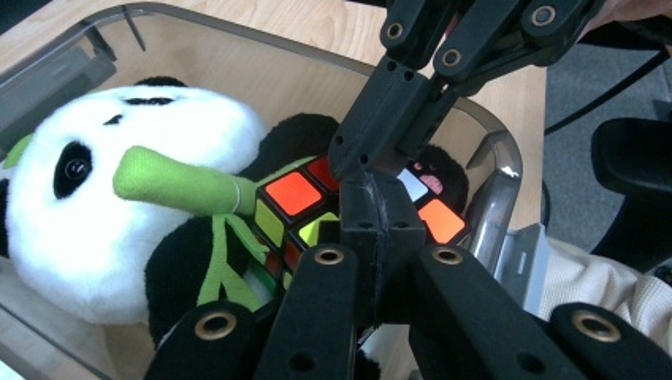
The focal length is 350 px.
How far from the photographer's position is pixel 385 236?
77 mm

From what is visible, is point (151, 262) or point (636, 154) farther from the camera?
point (636, 154)

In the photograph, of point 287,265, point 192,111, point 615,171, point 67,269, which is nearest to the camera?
point 287,265

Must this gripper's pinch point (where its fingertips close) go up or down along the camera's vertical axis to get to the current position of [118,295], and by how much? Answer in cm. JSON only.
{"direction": "down", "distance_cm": 3.3}

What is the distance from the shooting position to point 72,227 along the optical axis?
13.6cm

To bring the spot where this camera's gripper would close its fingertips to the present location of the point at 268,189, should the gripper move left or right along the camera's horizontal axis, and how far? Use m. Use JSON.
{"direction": "left", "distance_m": 0.029}

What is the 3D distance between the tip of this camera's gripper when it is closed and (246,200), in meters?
0.05

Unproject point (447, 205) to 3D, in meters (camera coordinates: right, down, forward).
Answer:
(0.036, 0.005, 0.112)

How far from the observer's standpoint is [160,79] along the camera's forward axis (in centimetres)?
20.0

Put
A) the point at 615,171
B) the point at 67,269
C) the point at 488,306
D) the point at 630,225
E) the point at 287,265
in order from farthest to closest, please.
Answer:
the point at 630,225
the point at 615,171
the point at 67,269
the point at 287,265
the point at 488,306

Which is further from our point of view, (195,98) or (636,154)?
(636,154)

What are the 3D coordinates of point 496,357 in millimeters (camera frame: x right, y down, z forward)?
(23, 23, 48)

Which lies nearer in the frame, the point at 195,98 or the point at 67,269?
the point at 67,269

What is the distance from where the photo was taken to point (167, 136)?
0.502 feet

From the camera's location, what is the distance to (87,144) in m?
0.15

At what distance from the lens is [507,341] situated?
0.05 meters

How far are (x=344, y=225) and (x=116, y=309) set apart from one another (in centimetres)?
11.1

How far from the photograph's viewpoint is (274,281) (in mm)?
111

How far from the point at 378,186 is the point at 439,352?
0.145 ft

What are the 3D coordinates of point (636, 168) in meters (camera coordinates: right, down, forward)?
(0.265, -0.019, 0.302)

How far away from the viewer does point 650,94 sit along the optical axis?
1.27m

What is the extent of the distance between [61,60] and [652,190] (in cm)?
43.5

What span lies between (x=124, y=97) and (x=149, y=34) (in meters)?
0.05

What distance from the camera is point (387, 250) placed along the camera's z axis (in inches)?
3.06

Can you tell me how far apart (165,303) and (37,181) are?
7.9cm

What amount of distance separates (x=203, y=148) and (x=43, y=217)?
0.07 meters

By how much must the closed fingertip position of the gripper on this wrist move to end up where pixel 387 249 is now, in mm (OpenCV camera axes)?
(2, 6, -36)
